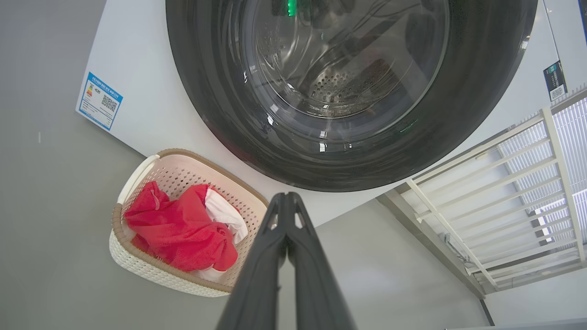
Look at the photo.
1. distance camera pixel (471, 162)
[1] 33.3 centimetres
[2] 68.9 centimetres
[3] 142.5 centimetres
3
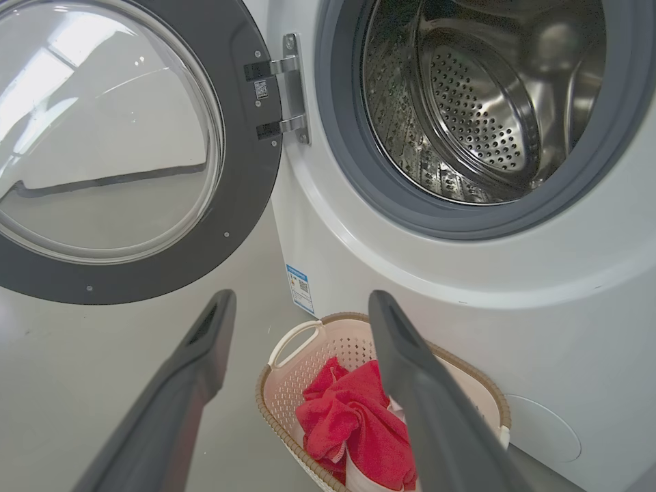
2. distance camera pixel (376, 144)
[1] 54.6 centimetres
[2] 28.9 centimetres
1
